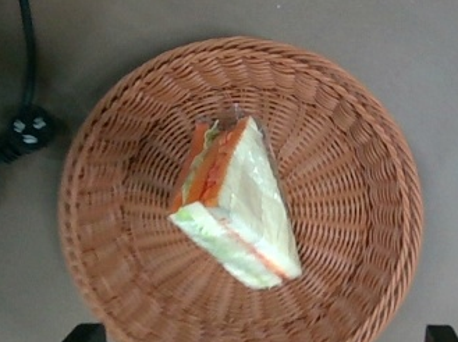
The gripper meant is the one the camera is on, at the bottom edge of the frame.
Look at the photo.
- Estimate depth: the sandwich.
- Depth: 14.3 inches.
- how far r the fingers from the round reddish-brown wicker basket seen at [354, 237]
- Estimated at 12.6 inches.
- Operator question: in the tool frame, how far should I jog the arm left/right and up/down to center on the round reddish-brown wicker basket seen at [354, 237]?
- The gripper should go 2.1 inches to the right and 2.7 inches down.
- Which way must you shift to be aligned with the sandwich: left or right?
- Easy: left.
